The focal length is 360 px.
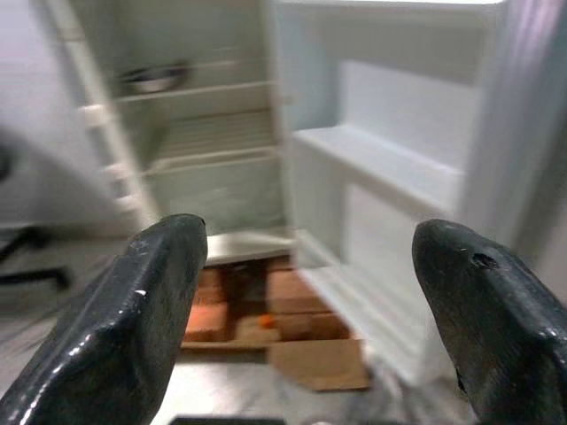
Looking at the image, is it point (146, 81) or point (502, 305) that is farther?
point (146, 81)

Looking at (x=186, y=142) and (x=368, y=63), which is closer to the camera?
(x=368, y=63)

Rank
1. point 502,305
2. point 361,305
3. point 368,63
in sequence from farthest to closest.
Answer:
point 361,305 → point 368,63 → point 502,305

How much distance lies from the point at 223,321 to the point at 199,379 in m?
0.148

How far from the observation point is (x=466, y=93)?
0.358 meters

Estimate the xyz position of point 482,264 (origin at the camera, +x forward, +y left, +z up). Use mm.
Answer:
(71, -39, -10)

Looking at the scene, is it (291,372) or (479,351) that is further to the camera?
(291,372)

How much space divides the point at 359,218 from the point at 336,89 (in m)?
0.222

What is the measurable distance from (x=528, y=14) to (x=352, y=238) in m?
0.473

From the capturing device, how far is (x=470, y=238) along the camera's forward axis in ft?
0.257

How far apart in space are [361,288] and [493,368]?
0.607 metres

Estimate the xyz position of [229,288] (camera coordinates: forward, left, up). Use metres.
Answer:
(1.016, 0.163, -0.215)

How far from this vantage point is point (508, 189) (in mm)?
320

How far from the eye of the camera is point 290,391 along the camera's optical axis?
0.851 m

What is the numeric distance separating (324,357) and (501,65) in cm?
74.0

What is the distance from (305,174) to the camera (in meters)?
0.618

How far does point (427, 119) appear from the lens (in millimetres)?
415

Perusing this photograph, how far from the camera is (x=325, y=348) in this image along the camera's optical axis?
859mm

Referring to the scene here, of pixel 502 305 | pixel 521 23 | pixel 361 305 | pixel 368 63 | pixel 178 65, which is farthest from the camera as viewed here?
pixel 178 65

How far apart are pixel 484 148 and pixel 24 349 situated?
3.990 feet

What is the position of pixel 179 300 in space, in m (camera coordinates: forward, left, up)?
(0.079, 0.024, -0.020)

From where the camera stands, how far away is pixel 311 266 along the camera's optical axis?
0.733 metres

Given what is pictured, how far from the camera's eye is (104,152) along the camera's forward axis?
0.703 m
